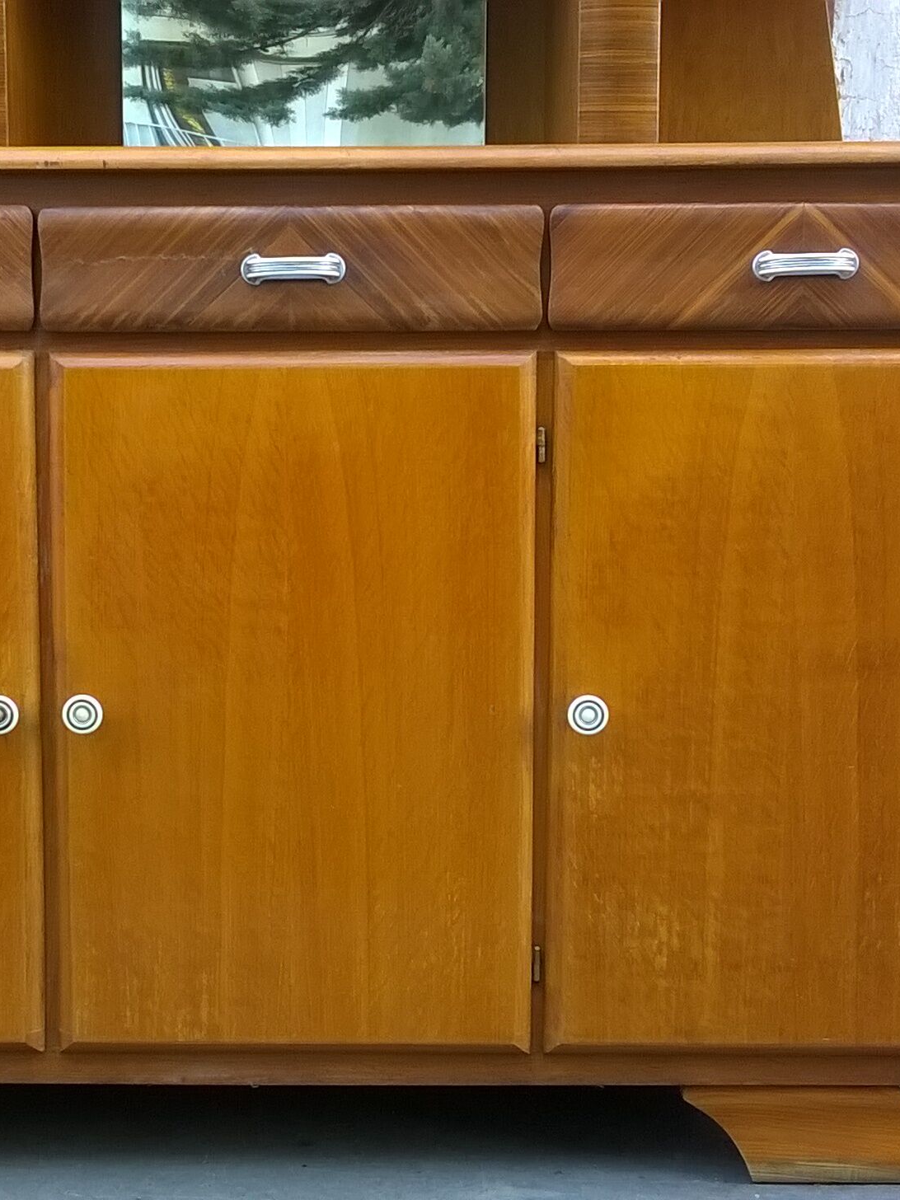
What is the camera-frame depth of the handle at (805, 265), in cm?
175.2
